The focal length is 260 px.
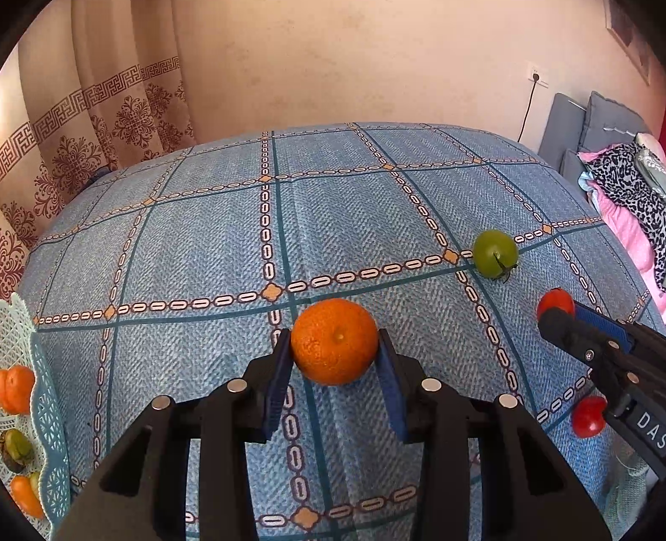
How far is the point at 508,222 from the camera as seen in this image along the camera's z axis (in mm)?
195

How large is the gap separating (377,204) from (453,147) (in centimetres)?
18.6

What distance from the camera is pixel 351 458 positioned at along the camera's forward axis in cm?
9.8

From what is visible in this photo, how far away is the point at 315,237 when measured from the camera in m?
0.180

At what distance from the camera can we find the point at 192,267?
0.164 m

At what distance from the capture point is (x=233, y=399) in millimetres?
69

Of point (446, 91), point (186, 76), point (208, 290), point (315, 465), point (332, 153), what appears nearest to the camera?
point (315, 465)

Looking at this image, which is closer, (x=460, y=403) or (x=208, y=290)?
(x=460, y=403)

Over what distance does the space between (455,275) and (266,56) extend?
923 millimetres

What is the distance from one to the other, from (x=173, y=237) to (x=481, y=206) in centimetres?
27.0

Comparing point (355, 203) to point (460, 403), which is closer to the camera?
point (460, 403)

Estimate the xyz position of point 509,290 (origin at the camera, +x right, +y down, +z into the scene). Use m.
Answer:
(0.127, 0.014, 0.156)

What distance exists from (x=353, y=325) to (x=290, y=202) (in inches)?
5.37

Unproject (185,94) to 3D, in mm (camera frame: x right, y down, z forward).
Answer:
(-531, -635, 667)

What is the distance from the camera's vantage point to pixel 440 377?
4.82 inches

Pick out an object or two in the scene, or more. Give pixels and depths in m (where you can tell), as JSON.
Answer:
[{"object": "red tomato", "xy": [554, 302], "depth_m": 0.102}, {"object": "orange", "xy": [334, 341], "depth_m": 0.098}, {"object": "blue checked tablecloth", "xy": [200, 248], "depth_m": 0.175}, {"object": "green tomato", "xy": [495, 252], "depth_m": 0.146}, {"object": "pale blue basket", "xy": [47, 418]}]

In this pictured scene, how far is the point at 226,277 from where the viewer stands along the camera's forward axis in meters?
0.161

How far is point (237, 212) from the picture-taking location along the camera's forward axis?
0.200m
